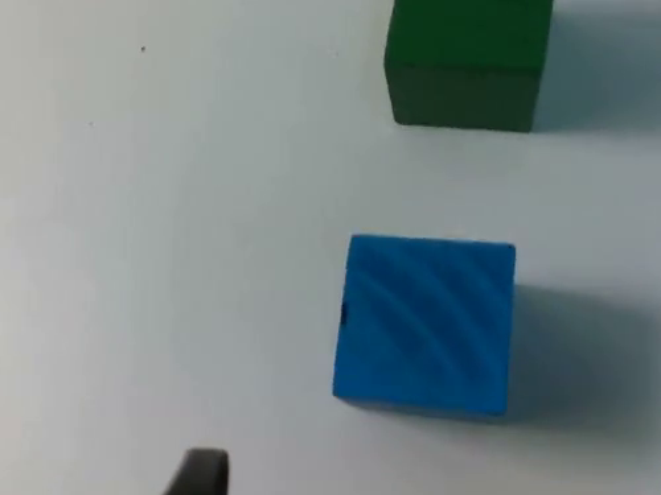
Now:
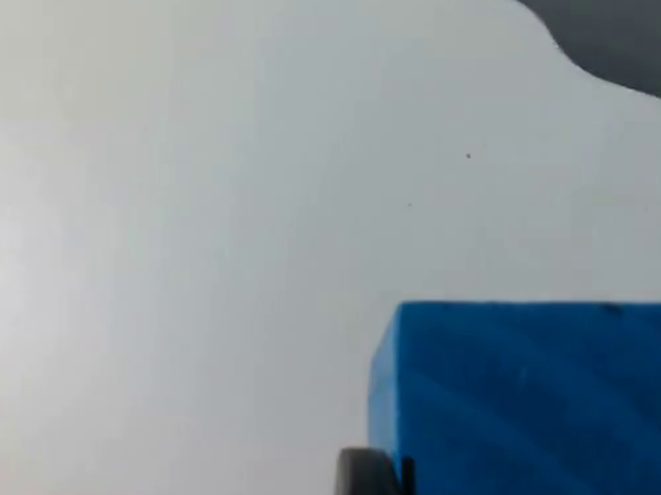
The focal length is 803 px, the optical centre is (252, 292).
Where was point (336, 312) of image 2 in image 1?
[28, 276]
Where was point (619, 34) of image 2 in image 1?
out of view
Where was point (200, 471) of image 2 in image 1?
out of view
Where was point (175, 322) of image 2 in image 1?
out of view
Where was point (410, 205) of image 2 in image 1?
[81, 127]
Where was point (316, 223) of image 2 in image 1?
out of view
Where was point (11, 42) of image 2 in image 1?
out of view
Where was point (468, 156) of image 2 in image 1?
[131, 50]
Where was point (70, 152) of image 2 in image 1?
out of view
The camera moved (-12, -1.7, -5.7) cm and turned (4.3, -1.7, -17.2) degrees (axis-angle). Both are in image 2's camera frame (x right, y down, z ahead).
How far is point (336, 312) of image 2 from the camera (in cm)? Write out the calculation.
Match in image 1: (28, 276)
Lens distortion: small
With the camera's turn undone = (28, 276) rotated by (-4.3, 1.7, 17.2) degrees = (59, 274)
Shift in x = 59 - 336 = -277 px
Pixels from centre = 59 - 252 = -193 px
Depth = (focal length × move right - pixels from centre × move ahead) / shift = (803 × (-12) - (-193) × (-5.7)) / (-277) = (-9636 - 1100.1) / (-277) = -10736.1 / (-277) = 38.8 cm
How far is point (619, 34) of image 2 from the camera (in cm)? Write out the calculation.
Match in image 1: out of view, so can't triangulate
Depth ≈ 45.8 cm
